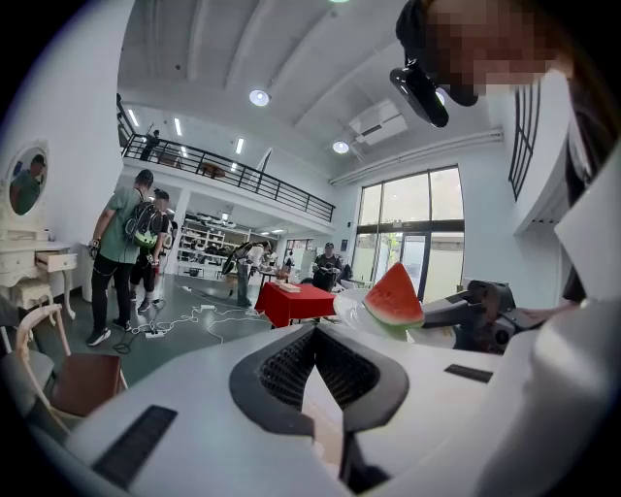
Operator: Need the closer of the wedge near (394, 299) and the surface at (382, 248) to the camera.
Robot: the wedge near (394, 299)
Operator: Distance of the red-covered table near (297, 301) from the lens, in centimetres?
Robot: 131.3 cm
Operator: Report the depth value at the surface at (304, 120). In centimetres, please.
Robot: 429.4 cm
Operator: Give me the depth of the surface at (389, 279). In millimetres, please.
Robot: 155 mm
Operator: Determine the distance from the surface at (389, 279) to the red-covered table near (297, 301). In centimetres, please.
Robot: 125.8 cm
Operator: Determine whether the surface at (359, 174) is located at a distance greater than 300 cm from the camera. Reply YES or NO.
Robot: YES
